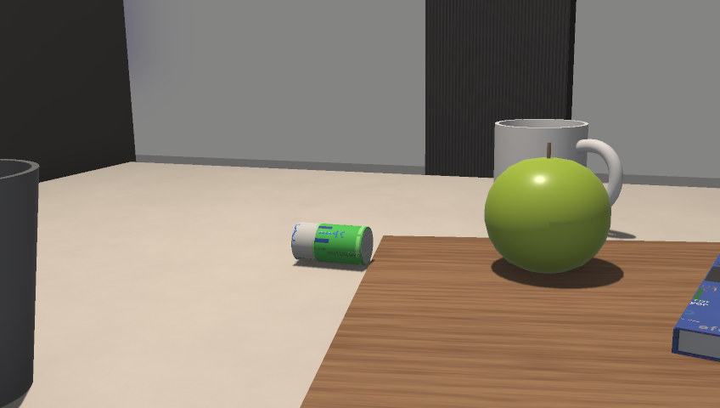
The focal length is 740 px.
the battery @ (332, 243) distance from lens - 0.489 m.
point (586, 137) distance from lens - 0.574 m.
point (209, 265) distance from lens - 0.506 m.
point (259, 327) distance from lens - 0.391 m.
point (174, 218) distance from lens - 0.653 m.
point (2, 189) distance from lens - 0.287 m.
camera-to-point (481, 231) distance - 0.586 m.
